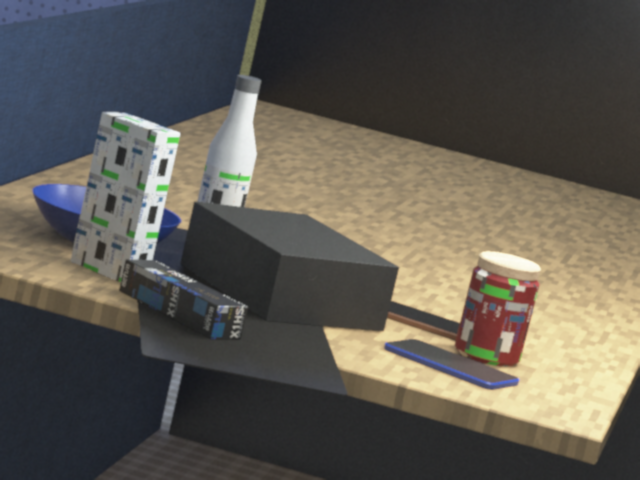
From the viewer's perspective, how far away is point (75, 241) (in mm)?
2946

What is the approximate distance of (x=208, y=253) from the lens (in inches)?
118.74

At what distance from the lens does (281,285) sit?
113.38 inches

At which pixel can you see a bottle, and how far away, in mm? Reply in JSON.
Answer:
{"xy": [232, 150], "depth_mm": 3122}

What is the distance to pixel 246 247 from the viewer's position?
9.641ft

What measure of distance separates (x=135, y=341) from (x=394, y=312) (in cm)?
139.4

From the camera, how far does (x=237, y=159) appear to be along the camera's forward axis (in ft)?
10.250

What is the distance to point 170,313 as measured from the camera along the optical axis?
2.792 metres

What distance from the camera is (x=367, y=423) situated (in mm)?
4642

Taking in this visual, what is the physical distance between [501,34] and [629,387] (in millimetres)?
1563

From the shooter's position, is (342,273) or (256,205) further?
(256,205)

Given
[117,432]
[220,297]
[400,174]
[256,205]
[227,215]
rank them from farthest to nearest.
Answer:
[117,432]
[400,174]
[256,205]
[227,215]
[220,297]

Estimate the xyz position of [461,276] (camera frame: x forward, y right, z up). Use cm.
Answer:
(341.5, 19.4, -5.0)

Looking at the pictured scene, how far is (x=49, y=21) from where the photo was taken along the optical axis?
3442 millimetres

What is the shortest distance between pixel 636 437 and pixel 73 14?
1.500m

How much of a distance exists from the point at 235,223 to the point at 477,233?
855 millimetres

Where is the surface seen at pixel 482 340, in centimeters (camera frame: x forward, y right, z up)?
(292.6, 19.0, -11.8)

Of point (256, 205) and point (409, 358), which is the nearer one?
point (409, 358)
